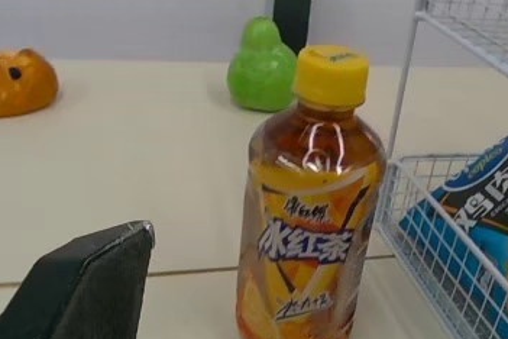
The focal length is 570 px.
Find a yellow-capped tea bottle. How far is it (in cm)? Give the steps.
Position in the image: (308, 228)
Endpoints: (245, 201), (373, 211)
Size in pixels = sqrt((373 - 245)**2 + (211 - 201)**2) = 128 px
Actual size ~ 5.8 cm
Distance from the camera = focal length * actual size / size in pixels = 570 * 5.8 / 128 = 25.8 cm
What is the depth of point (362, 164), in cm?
24.1
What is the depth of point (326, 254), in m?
0.254
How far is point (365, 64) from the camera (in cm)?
23.4
